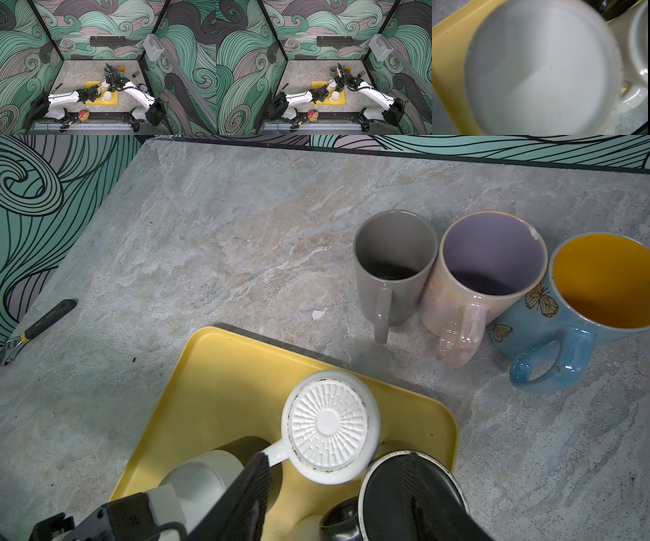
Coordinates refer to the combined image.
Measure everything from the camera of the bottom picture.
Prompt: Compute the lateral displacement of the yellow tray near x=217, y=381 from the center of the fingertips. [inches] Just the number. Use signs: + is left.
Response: 6.4

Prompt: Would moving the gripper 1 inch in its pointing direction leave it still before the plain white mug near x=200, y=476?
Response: yes

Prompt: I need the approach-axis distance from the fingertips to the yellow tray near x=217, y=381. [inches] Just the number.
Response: 8.0

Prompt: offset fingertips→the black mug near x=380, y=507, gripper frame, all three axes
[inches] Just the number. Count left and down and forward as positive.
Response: (-1.4, 3.8, 1.4)

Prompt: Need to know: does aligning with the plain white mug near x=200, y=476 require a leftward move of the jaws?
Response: yes

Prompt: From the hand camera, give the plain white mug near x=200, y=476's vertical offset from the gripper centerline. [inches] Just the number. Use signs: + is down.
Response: 4.1

